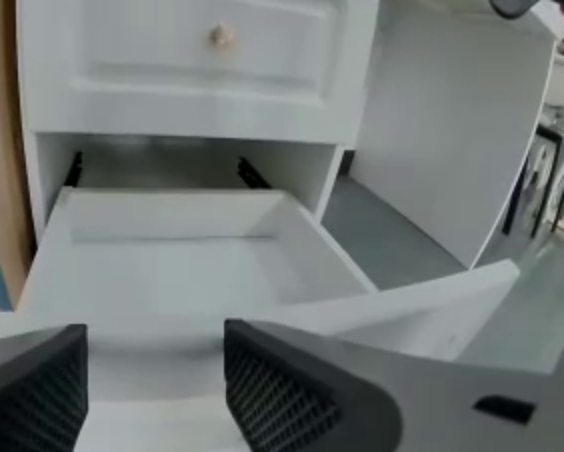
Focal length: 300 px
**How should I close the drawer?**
Push its front gently straight in.

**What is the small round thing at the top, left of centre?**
A knob

**What distance is point (369,233) from the camera at? (in cm) Roughly is fine.**
91cm

**How far is it from the shallow white wooden bottom drawer @ (177,243) over to point (345,255)? (in cm) Roughly is fine.**
23cm

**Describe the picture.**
A gripper with black textured fingers is in front of a white cabinet indoors.

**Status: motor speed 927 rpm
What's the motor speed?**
The motor speed is 927 rpm.

